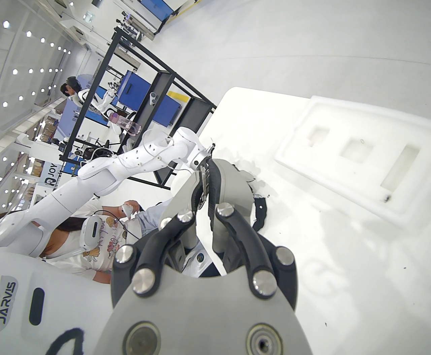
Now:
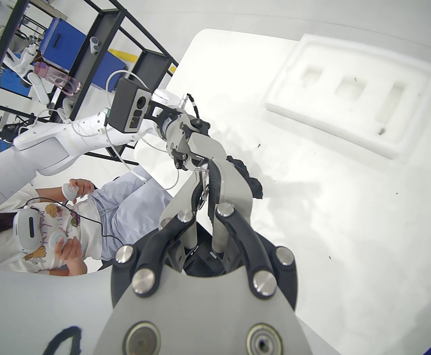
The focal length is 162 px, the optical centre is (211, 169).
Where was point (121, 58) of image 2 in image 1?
[177, 100]
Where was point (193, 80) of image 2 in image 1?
[221, 130]
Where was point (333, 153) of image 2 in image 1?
[338, 213]
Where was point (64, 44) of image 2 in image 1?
[134, 91]
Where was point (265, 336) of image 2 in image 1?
on the gripper
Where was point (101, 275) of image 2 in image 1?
hidden
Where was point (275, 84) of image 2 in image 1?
[284, 142]
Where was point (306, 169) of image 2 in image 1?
[310, 226]
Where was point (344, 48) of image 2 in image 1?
[351, 109]
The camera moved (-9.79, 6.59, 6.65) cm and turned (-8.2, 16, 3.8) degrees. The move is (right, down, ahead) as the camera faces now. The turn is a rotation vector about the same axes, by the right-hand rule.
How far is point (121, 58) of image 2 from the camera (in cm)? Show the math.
In image 1: (177, 100)
Lens distortion: small
Corrected for the turn = (177, 100) rotated by (8.2, -16, -3.8) degrees = (114, 65)
Disparity in x = 114 - 121 = -7 px, too small to triangulate
Depth by eye: about 204.3 cm
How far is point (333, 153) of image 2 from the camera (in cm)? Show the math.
In image 1: (338, 213)
Lens distortion: too large to triangulate
Depth by eye: about 35.8 cm
